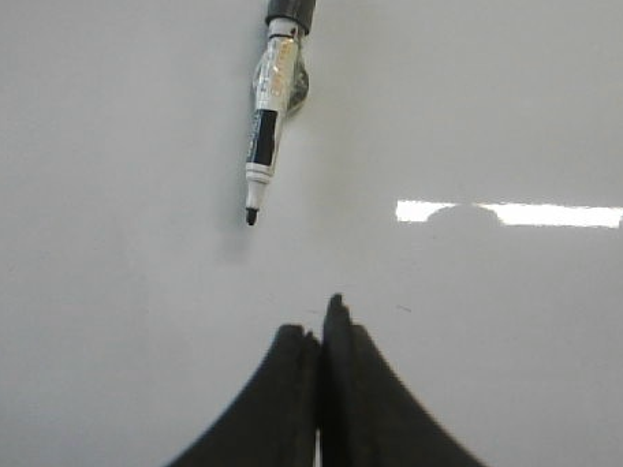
How far is the spot at (457, 238) from where the picture was taken, in centimetres?
Answer: 35.3cm
Which one is closer up, the spot at (284, 314) or the spot at (361, 407)?
Answer: the spot at (361, 407)
Is the spot at (70, 286) in excess of 20cm from the lens?
Answer: yes
The spot at (457, 238) from the spot at (504, 234), distance, in centimetres?
Answer: 2.5cm
